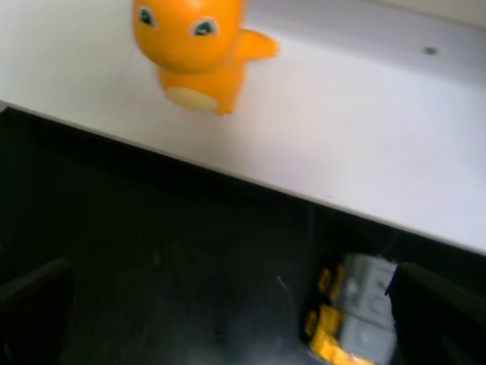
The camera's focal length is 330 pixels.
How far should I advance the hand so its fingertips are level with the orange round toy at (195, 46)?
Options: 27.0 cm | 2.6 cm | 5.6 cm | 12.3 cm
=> 12.3 cm
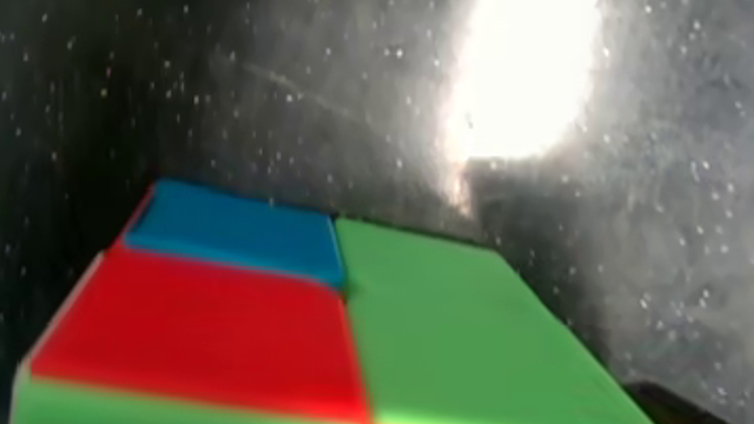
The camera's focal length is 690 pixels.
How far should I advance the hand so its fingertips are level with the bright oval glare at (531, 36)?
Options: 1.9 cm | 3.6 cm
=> 1.9 cm
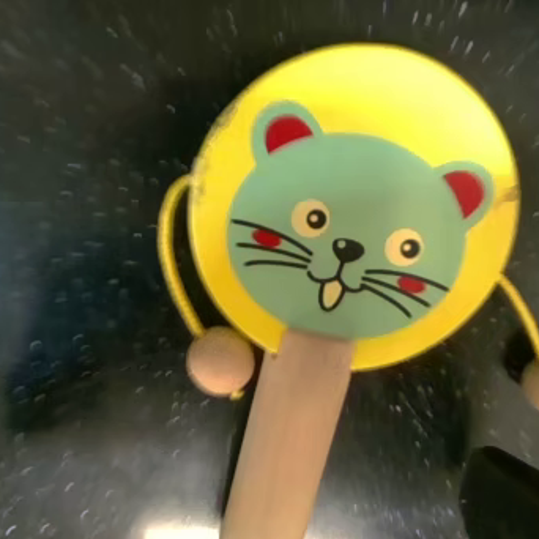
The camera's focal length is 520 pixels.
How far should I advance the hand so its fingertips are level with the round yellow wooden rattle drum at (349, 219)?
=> 0.5 cm
